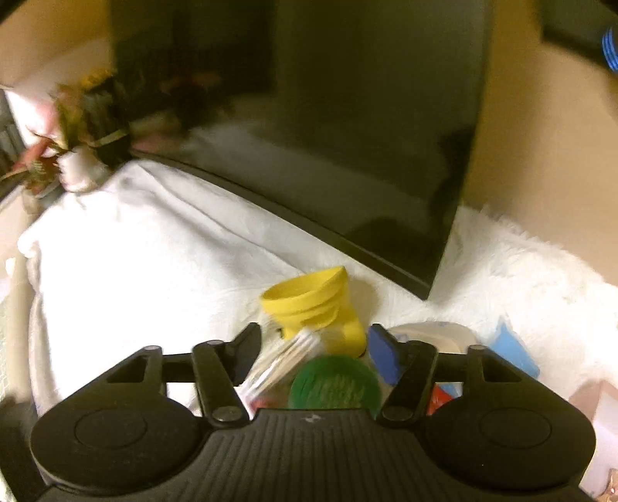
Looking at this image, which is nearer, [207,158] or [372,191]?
[372,191]

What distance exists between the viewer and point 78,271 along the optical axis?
413 millimetres

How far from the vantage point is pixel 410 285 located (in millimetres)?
245

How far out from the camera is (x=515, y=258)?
0.255 metres

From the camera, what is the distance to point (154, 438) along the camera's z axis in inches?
1.74

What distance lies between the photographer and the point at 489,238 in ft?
0.880

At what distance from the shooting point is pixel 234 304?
30.5 centimetres

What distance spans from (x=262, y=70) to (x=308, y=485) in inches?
10.84

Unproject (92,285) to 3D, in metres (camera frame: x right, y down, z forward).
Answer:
(-0.391, 0.033, 0.387)

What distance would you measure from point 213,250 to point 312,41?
0.897 feet

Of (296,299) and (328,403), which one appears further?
(296,299)

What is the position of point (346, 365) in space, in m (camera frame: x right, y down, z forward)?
(0.022, 0.072, 0.202)

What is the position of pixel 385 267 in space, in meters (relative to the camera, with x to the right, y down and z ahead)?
(0.061, 0.001, 0.253)

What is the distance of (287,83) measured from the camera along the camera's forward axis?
0.203m

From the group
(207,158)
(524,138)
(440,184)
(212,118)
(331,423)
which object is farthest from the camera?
(207,158)

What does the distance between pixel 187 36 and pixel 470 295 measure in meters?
0.443

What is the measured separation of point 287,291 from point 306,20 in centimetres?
23.0

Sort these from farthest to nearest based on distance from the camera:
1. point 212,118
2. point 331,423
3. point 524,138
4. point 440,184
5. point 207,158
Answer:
point 207,158 > point 212,118 > point 524,138 > point 440,184 > point 331,423

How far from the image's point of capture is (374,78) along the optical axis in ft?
0.516

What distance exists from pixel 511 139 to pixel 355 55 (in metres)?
0.193

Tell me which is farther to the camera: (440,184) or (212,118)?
(212,118)

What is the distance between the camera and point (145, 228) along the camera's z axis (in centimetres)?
41.3

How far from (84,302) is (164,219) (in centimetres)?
21.2
